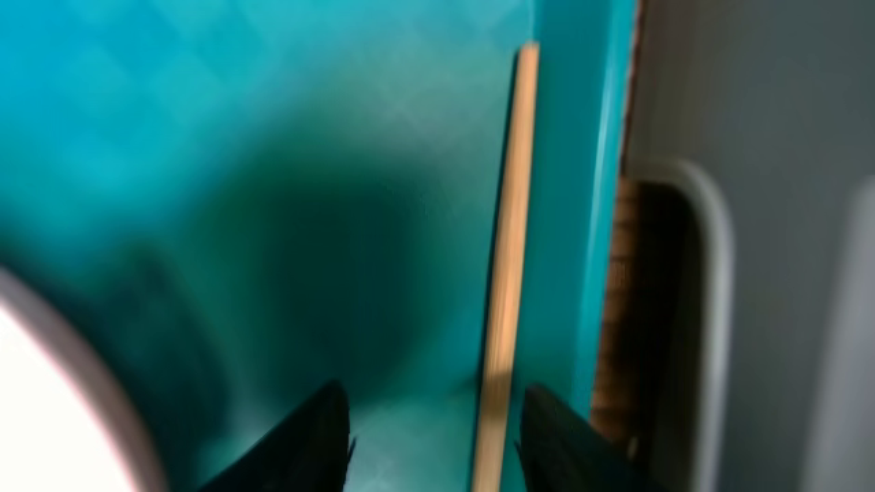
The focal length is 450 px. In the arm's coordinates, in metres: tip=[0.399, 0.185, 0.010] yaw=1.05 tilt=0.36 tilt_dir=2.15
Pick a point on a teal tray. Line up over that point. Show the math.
Teal tray: at (275, 110)
Going straight down, the gripper lands at: (424, 383)
Error right in the image ≈ -0.033 m
Error up in the image ≈ 0.063 m
Image right, in the arm's axes = (cos(yaw), sin(yaw)) = (cos(1.05), sin(1.05)) = (0.498, 0.867)
Image up, in the arm's axes = (-sin(yaw), cos(yaw)) = (-0.867, 0.498)
Move = error right × image right + error up × image up = -0.033 × (0.498, 0.867) + 0.063 × (-0.867, 0.498) = (-0.071, 0.003) m
Target = tip + move = (0.399, 0.185) + (-0.071, 0.003) = (0.328, 0.188) m
Length of the move = √((-0.071)² + 0.003²) = 0.071 m
Already lined up (within 0.02 m)? 0.071 ≥ 0.02, so no
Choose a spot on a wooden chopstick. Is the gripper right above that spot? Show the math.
Wooden chopstick: at (506, 246)
Going straight down, the gripper lands at: (424, 383)
Error right in the image ≈ 0.018 m
Error up in the image ≈ 0.033 m
Image right, in the arm's axes = (cos(yaw), sin(yaw)) = (cos(1.05), sin(1.05)) = (0.498, 0.867)
Image up, in the arm's axes = (-sin(yaw), cos(yaw)) = (-0.867, 0.498)
Move = error right × image right + error up × image up = 0.018 × (0.498, 0.867) + 0.033 × (-0.867, 0.498) = (-0.020, 0.032) m
Target = tip + move = (0.399, 0.185) + (-0.020, 0.032) = (0.379, 0.217) m
Length of the move = √((-0.020)² + 0.032²) = 0.038 m
Lined up (within 0.02 m)? 0.038 ≥ 0.02, so no
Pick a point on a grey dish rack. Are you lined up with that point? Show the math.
Grey dish rack: at (779, 205)
Going straight down, the gripper lands at: (424, 383)
Error right in the image ≈ 0.053 m
Error up in the image ≈ 0.044 m
Image right, in the arm's axes = (cos(yaw), sin(yaw)) = (cos(1.05), sin(1.05)) = (0.498, 0.867)
Image up, in the arm's axes = (-sin(yaw), cos(yaw)) = (-0.867, 0.498)
Move = error right × image right + error up × image up = 0.053 × (0.498, 0.867) + 0.044 × (-0.867, 0.498) = (-0.012, 0.068) m
Target = tip + move = (0.399, 0.185) + (-0.012, 0.068) = (0.387, 0.253) m
Length of the move = √((-0.012)² + 0.068²) = 0.069 m
Lined up (within 0.02 m)? 0.069 ≥ 0.02, so no
